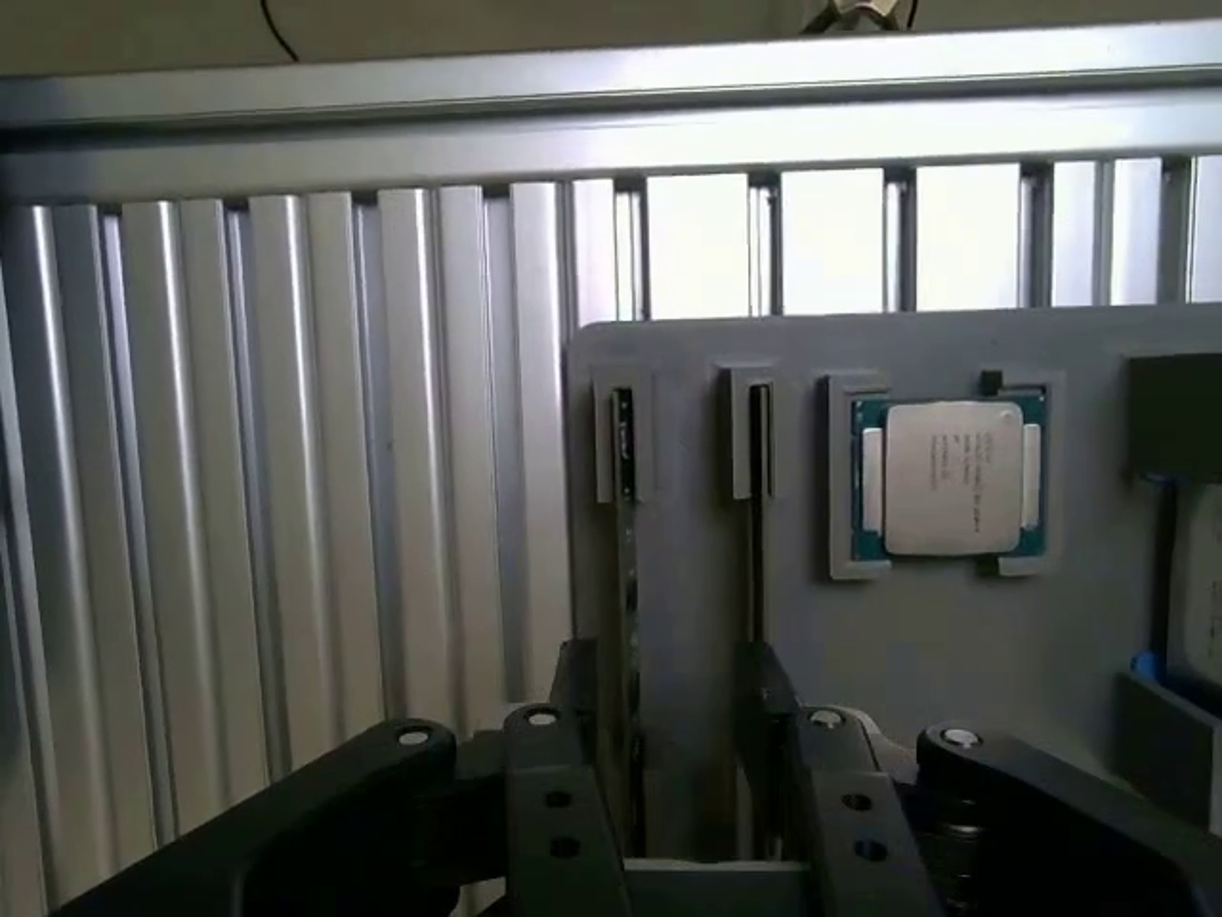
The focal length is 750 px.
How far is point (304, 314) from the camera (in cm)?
23.2
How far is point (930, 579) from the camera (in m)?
0.222
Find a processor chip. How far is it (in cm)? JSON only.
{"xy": [951, 478], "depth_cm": 20.6}
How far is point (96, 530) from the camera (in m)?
0.240
